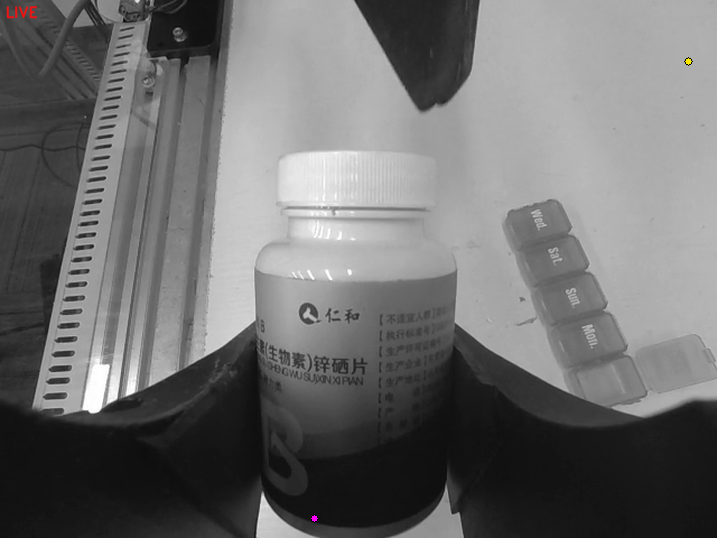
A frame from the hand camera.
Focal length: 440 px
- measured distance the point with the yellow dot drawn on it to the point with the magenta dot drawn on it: 0.458 m
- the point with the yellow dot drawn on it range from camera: 0.365 m
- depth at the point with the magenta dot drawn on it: 0.097 m
